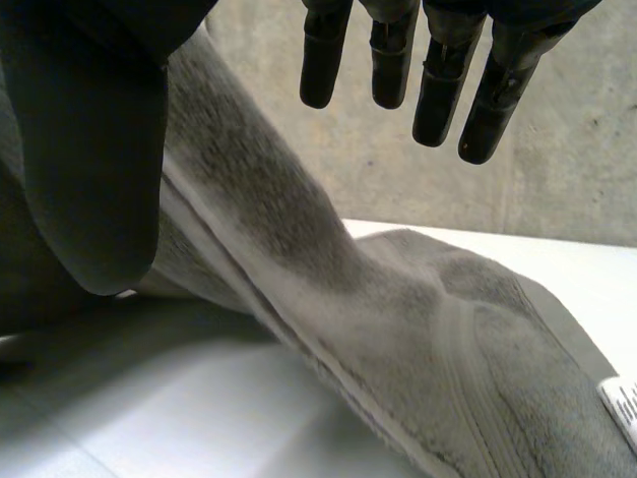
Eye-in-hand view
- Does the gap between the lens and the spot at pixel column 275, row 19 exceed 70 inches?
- nope
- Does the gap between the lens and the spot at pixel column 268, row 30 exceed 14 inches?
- yep
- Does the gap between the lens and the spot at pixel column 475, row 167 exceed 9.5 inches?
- yep
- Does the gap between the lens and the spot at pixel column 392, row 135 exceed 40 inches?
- nope
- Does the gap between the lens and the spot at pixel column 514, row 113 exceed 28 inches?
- nope
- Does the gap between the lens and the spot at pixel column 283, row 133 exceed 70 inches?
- nope
